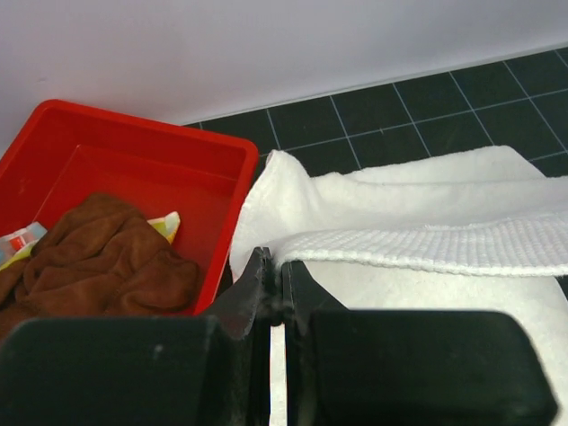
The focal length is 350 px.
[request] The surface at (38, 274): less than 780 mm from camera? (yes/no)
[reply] yes
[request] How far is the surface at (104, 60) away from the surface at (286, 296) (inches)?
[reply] roughly 17.4 in
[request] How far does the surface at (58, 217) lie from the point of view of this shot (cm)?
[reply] roughly 46.3 cm
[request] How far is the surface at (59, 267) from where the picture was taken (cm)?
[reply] roughly 39.1 cm
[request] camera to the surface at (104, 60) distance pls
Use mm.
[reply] roughly 421 mm
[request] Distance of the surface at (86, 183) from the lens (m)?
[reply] roughly 0.486 m
